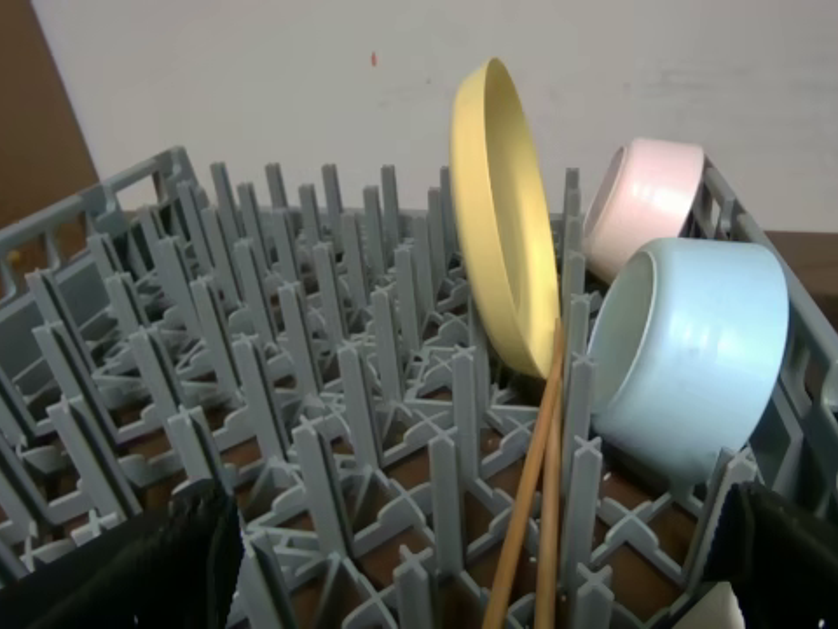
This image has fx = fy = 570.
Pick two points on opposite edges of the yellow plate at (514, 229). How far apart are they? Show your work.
Actual size ~ 15.2 cm
Edge pixels: (473, 73), (533, 375)
Size in the image = sqrt((533 - 473)**2 + (375 - 73)**2) = 308 px
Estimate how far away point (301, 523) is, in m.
0.28
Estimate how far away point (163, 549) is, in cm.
7.7
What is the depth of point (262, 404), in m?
0.29
